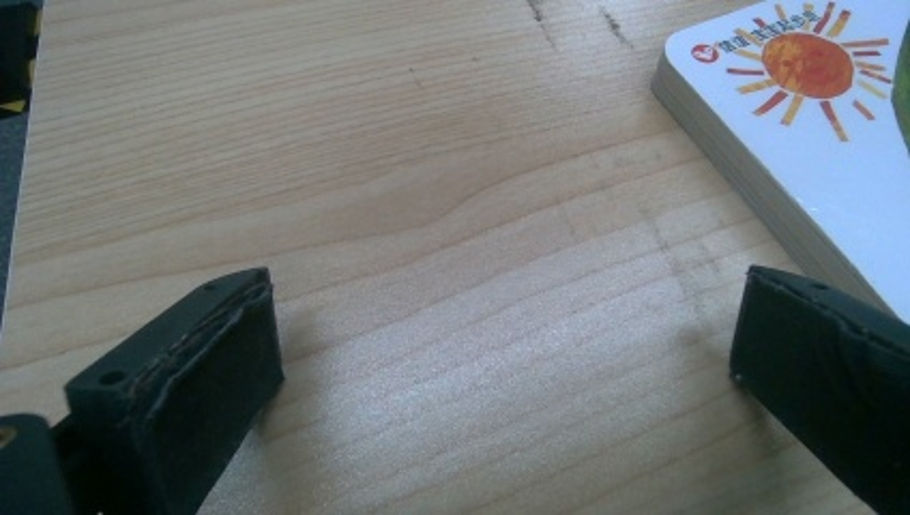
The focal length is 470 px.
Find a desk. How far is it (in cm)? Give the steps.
Position in the image: (430, 215)
Edges: (16, 257), (788, 257)
Span in pixels = 788 - 16 = 772 px
Real span: about 18.2 cm
Depth = focal length * real span / span in pixels = 470 * 18.2 / 772 = 11.1 cm
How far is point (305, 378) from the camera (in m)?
0.097
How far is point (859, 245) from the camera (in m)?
0.095
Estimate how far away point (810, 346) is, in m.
0.066
